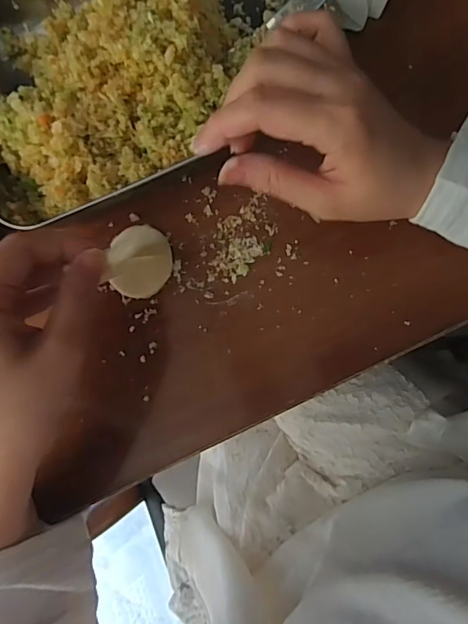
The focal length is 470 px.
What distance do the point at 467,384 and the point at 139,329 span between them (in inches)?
17.07

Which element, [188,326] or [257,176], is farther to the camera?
[188,326]

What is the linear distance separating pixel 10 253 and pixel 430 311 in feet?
0.822

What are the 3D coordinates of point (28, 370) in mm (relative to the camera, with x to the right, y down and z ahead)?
(-100, 28, 254)

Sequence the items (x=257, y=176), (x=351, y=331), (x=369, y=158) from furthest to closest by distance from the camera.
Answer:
(x=351, y=331)
(x=257, y=176)
(x=369, y=158)

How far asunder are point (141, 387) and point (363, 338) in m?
0.153

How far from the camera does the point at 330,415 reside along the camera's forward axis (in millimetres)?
470

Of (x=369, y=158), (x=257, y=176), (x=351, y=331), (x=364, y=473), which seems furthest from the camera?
(x=364, y=473)

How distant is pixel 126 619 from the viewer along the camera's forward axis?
117.8cm

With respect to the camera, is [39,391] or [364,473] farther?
[364,473]

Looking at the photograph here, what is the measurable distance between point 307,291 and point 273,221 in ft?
0.185

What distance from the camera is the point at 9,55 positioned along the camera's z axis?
1.261 ft

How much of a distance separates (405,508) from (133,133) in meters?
0.349

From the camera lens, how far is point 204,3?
0.323 m

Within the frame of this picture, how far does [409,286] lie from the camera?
11.88 inches

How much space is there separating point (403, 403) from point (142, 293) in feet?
0.933

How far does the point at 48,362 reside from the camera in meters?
0.260

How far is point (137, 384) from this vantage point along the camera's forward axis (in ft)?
1.094

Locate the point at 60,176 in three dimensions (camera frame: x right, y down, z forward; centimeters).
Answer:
(-11.1, -9.0, 31.9)

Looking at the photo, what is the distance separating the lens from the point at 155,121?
316mm

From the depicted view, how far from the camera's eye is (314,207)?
24.9 cm

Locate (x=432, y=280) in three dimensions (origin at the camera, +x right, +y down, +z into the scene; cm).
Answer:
(13.4, -2.2, 29.8)
